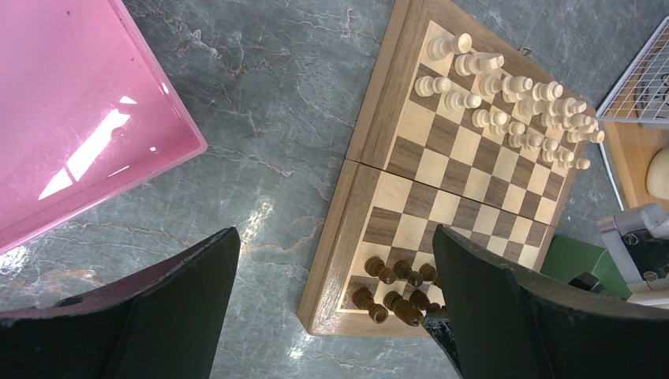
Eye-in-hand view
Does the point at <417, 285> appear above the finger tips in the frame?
no
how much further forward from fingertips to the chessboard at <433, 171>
~118 millimetres
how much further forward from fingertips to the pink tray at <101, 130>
~73 millimetres
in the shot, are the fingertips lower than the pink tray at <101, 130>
yes
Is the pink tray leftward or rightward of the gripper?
left
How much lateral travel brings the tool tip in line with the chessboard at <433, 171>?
right 83 millimetres
